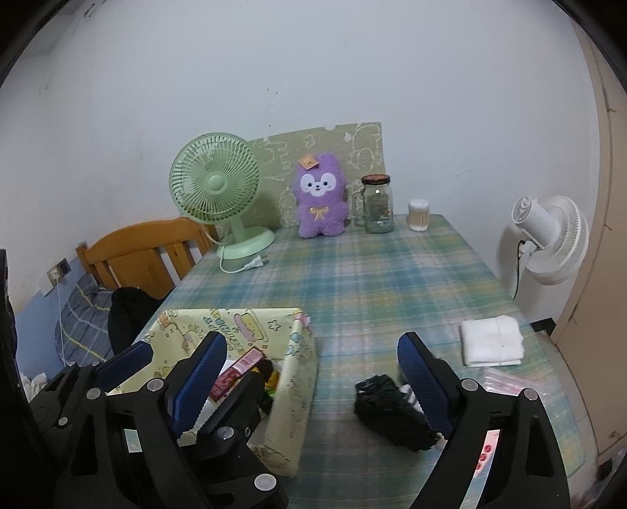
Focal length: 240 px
Looking at this photo, what's the depth of the spot at (304, 188)? Answer in a sentence.
It's 60.3 centimetres away.

ok so the spot at (356, 460) and the spot at (439, 123), which one is further away from the camera in this shot
Answer in a sentence.
My answer is the spot at (439, 123).

Give me the depth of the spot at (224, 171). Tell me briefly.
48.0 centimetres or so.

Need depth of the spot at (347, 431) from the camera. Answer in a sentence.
Its depth is about 21.4 centimetres.

